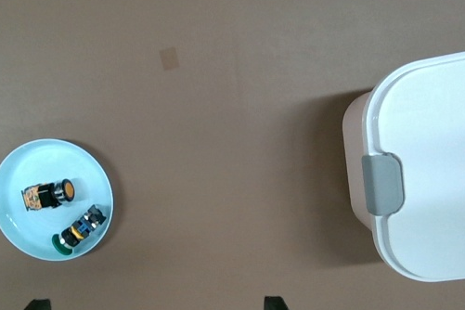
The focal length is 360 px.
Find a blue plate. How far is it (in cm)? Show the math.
Pixel: (43, 160)
Edges: (51, 139), (51, 260)
Size in the image = 260 − 139 = 121 px
True size ≈ 18.3 cm
Distance = focal length × true size ÷ size in the image = 360 × 18.3 ÷ 121 = 54.4 cm
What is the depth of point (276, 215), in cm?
53.8
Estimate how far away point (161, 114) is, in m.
0.53
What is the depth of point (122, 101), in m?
0.53
